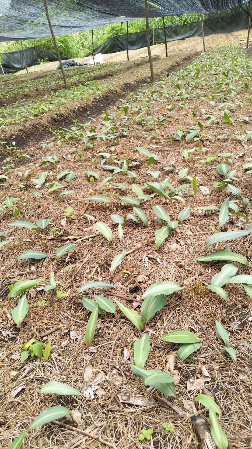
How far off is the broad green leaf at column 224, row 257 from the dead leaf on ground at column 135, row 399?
about 21.0in
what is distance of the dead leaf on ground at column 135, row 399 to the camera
about 33.6in
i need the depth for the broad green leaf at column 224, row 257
about 39.4in
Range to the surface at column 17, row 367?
about 35.9in
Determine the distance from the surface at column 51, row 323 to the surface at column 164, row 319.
about 15.0in
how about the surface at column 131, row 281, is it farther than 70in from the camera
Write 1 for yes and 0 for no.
0
